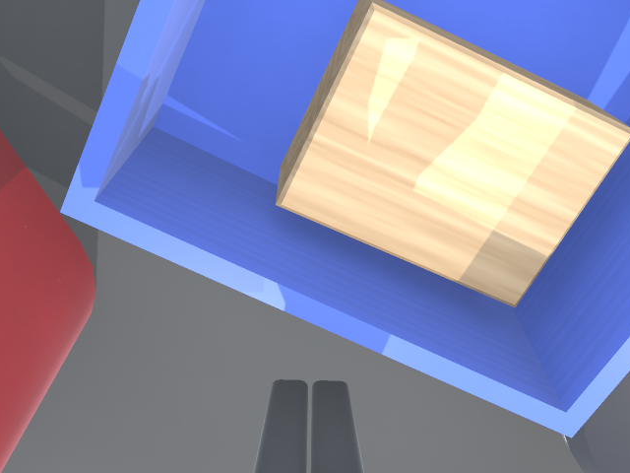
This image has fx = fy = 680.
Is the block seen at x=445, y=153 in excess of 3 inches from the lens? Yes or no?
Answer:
Yes
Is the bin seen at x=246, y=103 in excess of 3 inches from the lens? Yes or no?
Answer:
Yes
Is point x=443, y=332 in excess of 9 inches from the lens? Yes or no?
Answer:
No
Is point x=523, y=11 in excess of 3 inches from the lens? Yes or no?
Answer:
Yes
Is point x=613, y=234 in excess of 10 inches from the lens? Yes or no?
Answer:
No
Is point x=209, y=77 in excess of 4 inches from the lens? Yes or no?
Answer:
Yes
